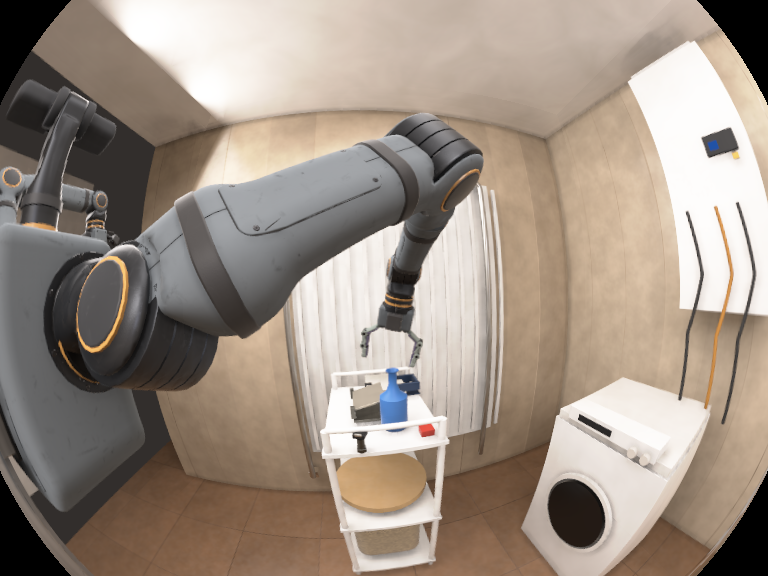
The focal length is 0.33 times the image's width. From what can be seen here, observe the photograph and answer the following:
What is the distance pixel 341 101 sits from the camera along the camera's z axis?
4.238 ft

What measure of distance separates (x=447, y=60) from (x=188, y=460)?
3.160 meters

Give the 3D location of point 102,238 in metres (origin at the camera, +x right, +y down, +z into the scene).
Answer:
(-0.761, -0.134, 0.379)

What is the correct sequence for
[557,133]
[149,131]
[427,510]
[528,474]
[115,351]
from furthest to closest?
[557,133] > [528,474] > [149,131] > [427,510] > [115,351]

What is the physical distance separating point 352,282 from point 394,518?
3.822 feet

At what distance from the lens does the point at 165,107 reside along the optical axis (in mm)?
867

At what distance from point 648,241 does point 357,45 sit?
1.866 m

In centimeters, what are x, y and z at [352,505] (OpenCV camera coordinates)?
(-13.5, 93.2, 81.5)

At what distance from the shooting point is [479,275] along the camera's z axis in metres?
1.441

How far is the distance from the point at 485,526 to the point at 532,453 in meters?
0.871

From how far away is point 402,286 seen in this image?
546 millimetres

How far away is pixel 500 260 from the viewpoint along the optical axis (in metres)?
1.439

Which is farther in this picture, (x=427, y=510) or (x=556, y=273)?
(x=556, y=273)

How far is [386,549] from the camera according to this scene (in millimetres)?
787

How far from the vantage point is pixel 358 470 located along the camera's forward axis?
3.435ft

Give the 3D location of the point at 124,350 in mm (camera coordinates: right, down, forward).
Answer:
(-140, 34, 84)

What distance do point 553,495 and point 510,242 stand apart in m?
1.509

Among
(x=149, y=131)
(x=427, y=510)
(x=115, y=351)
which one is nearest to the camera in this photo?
(x=115, y=351)

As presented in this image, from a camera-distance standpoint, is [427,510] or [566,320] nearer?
[427,510]

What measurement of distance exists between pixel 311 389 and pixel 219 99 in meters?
1.812

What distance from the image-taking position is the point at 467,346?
1.438 m

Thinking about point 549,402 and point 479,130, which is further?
point 549,402

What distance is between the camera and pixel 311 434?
1322mm
